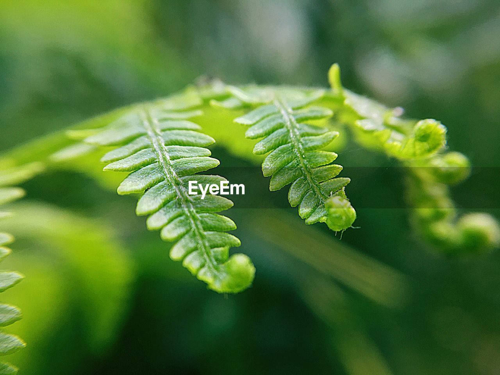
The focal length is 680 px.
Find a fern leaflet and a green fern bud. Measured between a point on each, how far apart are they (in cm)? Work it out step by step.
Fern leaflet: at (167, 190), depth ≈ 10.2 cm
Green fern bud: at (236, 275), depth ≈ 9.3 cm
Difference in the image plane ≈ 1.6 cm
Depth difference = 10.2 - 9.3 = 0.9 cm
Straight-line distance = √(difference in the image plane² + depth difference²) = √(1.6² + 0.9²) = 1.8 cm
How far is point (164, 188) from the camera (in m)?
0.10
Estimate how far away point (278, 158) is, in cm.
10.5
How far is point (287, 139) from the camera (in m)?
0.11
